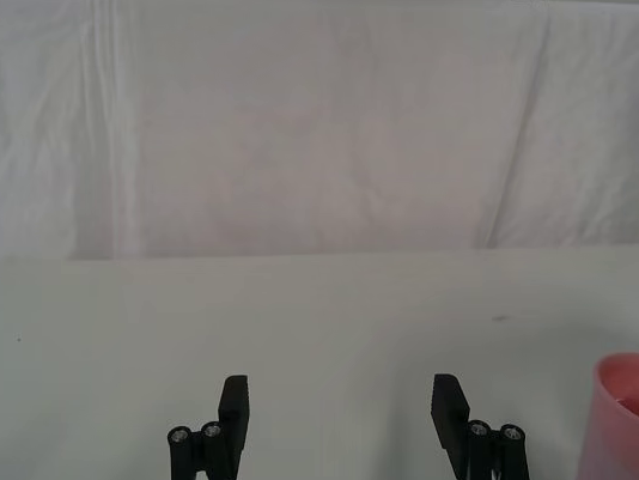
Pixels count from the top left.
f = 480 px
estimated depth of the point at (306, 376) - 0.385 m
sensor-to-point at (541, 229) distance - 0.676 m
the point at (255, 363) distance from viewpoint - 0.397 m
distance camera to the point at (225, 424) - 0.156 m
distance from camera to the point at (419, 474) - 0.305 m
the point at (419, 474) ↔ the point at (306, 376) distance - 0.115 m
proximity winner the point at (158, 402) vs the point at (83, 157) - the point at (158, 402)
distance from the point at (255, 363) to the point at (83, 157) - 0.331 m
